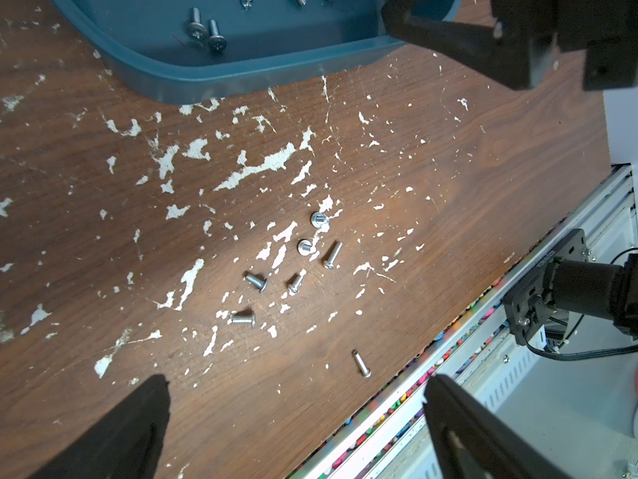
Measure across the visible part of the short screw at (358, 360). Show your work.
Real size ≈ 2.6 cm
Endpoints: (352, 351), (369, 376)
Size in the image = sqrt((369 - 352)^2 + (376 - 351)^2) = 30 px
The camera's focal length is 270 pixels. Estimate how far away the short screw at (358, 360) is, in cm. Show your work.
Distance = focal length * real size / size in the image = 270 * 2.6 / 30 = 23.4 cm
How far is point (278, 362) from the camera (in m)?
0.210
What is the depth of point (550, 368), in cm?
38.2
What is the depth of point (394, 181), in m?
0.250
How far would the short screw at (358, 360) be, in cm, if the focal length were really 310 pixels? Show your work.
Distance = focal length * real size / size in the image = 310 * 2.6 / 30 = 26.9 cm
